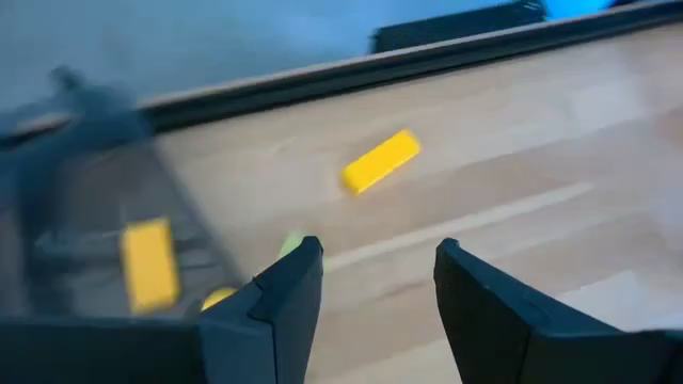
The left-right offset of the yellow block seen at (380, 161) with respect to the end effector is 2.2 cm to the right.
Ignoring sideways offset, the yellow block seen at (380, 161) is ahead of the fingertips along the gripper's axis by 21.0 cm.
